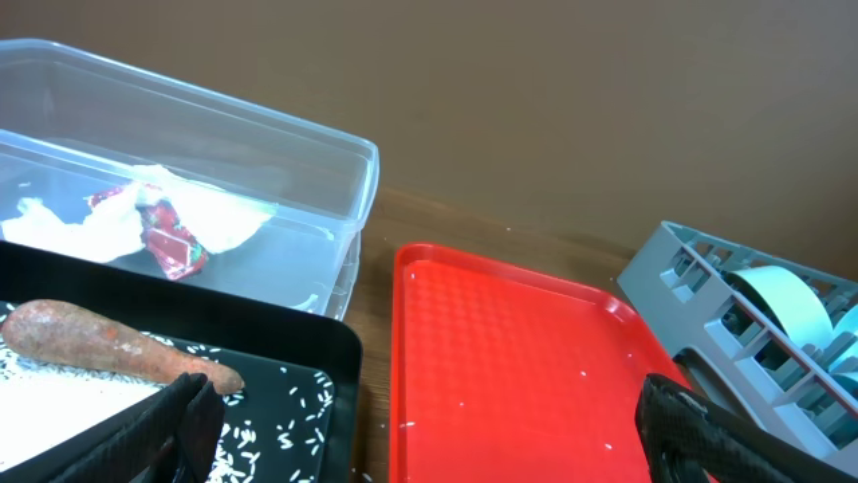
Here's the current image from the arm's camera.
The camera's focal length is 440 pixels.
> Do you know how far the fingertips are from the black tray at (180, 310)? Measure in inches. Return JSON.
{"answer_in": 9.7}
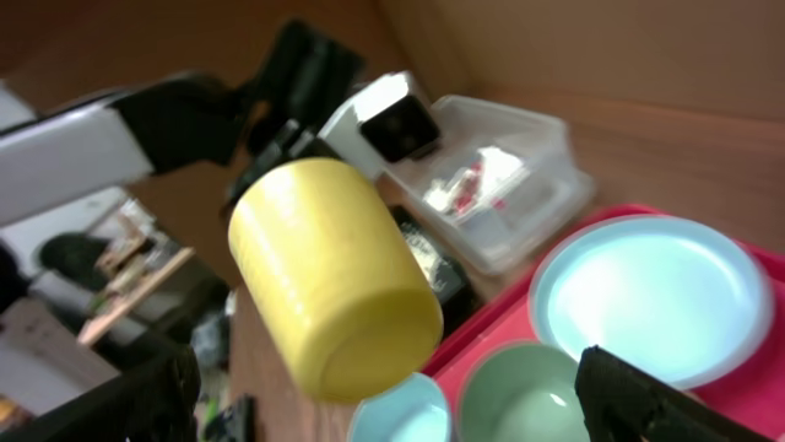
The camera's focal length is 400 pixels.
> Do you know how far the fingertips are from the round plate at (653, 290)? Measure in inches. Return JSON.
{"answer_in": 14.5}
